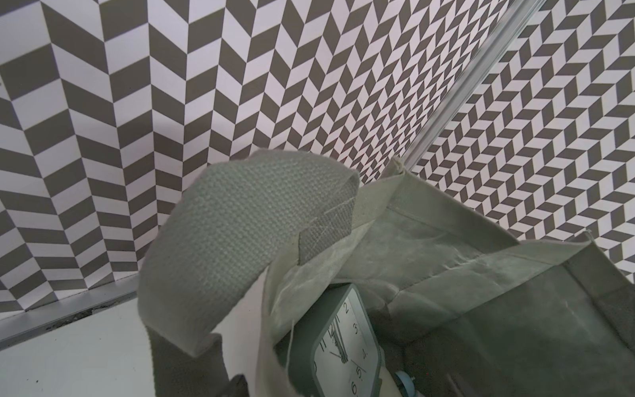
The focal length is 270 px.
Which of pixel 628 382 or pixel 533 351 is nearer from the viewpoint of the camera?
pixel 628 382

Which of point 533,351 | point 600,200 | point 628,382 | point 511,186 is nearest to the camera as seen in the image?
point 628,382

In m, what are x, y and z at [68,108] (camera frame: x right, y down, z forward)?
(-0.153, -0.051, 0.173)

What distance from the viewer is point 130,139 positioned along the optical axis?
0.21 m

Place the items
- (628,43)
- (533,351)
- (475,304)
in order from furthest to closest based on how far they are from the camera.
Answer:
1. (628,43)
2. (475,304)
3. (533,351)

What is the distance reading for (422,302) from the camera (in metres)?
0.26

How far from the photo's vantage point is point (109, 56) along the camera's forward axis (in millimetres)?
167

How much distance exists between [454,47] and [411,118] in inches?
4.76

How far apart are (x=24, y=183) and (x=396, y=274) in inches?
11.45

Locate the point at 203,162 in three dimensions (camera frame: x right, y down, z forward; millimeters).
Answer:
(-111, -32, 267)

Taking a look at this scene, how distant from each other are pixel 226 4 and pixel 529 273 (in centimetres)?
29.6

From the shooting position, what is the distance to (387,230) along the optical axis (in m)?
0.22

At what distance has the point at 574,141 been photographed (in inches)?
17.88

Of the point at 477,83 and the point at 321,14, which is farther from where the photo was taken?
the point at 477,83

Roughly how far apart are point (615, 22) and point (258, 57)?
0.53 meters

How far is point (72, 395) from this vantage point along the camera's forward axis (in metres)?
0.25

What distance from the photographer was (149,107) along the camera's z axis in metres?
0.20

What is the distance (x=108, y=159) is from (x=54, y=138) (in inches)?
1.32

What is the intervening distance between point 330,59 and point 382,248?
0.607ft

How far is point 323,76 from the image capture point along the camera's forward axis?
0.29 meters

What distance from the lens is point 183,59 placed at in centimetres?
19.3

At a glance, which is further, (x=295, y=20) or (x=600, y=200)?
(x=600, y=200)

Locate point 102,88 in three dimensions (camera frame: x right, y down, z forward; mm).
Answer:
(-134, -63, 176)
